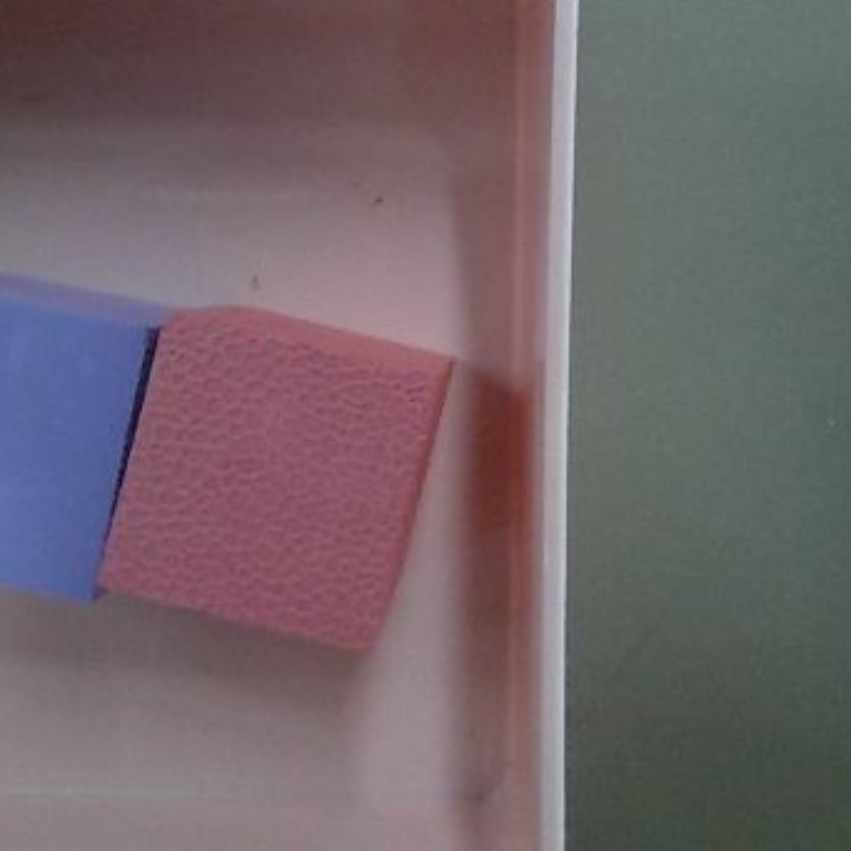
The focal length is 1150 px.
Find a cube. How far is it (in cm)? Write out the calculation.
Position in the image: (275, 467)
Opposite edges: (136, 438), (415, 507)
Span in the image = √((415 − 136)² + (507 − 438)²) = 287 px
Actual span ≈ 6.2 cm
Depth = focal length × actual span ÷ span in the image = 1150 × 6.2 ÷ 287 = 24.8 cm
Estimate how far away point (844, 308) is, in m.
0.312
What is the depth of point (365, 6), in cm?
31.2
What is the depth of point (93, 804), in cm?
30.8
